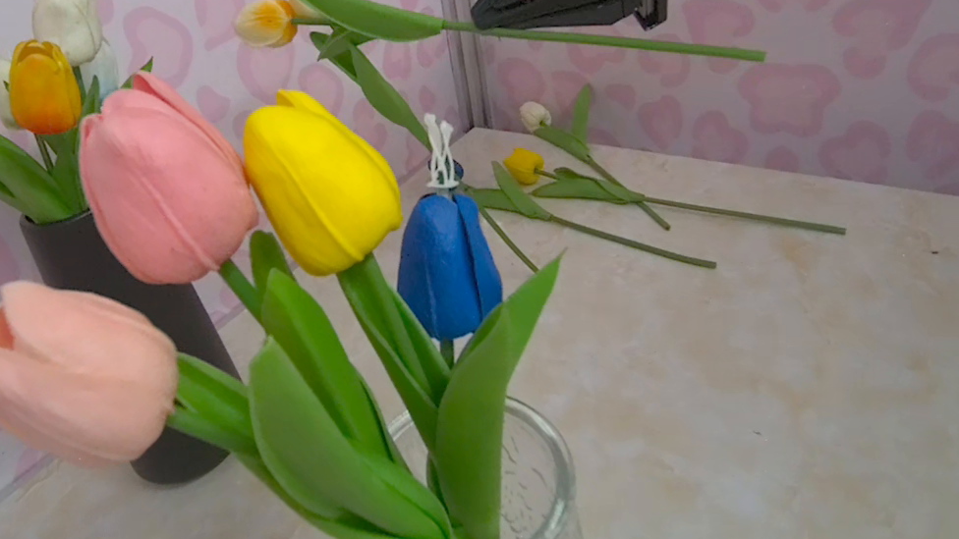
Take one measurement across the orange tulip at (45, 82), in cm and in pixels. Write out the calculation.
Real size ≈ 4.3 cm
Opposite edges: (45, 42), (45, 134)
Size in the image = 134 - 42 = 92 px
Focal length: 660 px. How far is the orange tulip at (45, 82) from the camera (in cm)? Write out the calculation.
Depth = focal length × real size / size in the image = 660 × 4.3 / 92 = 30.8 cm
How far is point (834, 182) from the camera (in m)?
0.609
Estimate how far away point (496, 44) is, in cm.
86.8
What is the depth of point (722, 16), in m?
0.675
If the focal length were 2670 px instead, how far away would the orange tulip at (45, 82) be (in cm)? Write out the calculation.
Depth = focal length × real size / size in the image = 2670 × 4.3 / 92 = 124.8 cm
